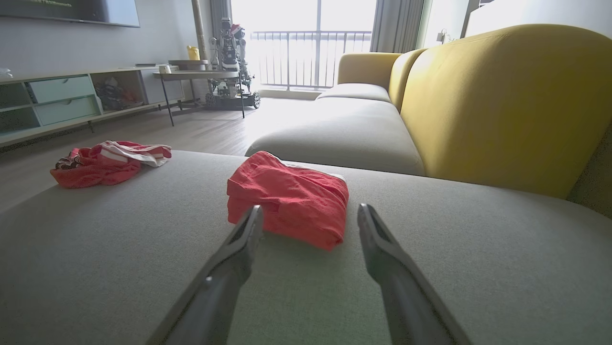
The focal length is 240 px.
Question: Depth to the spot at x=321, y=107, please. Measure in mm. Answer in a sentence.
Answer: Measured from the camera, the spot at x=321, y=107 is 1209 mm away.

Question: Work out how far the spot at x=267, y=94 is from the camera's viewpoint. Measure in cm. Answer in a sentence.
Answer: The spot at x=267, y=94 lies at roughly 373.2 cm from the camera.

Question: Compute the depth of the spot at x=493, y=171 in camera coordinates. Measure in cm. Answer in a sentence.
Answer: Looking through the camera, the spot at x=493, y=171 is about 50.7 cm away.

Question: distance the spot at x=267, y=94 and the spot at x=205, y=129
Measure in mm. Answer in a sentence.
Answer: The real-world distance between the spot at x=267, y=94 and the spot at x=205, y=129 is approximately 1871 mm.

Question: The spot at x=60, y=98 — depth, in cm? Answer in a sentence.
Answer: The camera sees the spot at x=60, y=98 at a depth of 160.3 cm.

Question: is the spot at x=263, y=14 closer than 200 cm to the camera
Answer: No

